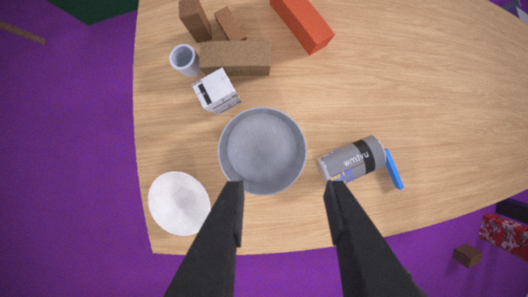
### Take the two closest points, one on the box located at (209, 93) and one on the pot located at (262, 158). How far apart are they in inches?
~1 inch

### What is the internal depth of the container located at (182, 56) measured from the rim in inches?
~2 inches

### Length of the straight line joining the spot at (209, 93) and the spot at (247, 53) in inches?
~4 inches

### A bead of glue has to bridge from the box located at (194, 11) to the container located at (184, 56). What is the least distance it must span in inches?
~1 inch

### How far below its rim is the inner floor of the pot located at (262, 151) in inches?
~3 inches

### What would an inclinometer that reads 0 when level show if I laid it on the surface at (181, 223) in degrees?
~51 degrees

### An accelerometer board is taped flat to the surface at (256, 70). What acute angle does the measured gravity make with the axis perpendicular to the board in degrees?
~90 degrees

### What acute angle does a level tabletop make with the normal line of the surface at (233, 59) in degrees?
~90 degrees

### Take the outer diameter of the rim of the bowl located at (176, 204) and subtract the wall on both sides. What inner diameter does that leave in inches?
~5 inches

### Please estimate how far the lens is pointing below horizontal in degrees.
~86 degrees

